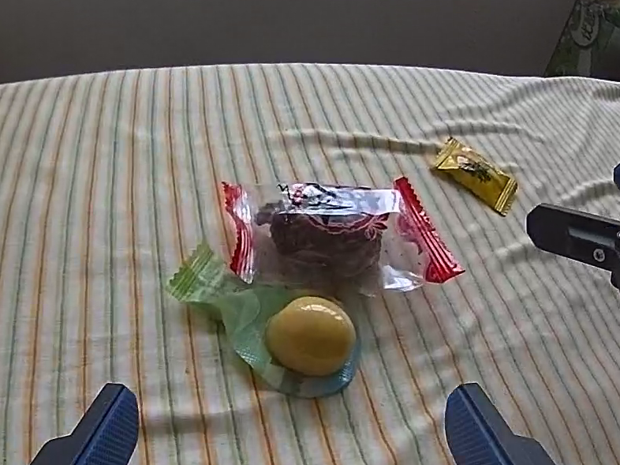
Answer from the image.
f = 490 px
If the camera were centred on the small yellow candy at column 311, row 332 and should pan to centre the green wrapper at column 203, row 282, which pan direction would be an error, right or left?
right
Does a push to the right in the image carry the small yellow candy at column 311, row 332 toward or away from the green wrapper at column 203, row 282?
away from
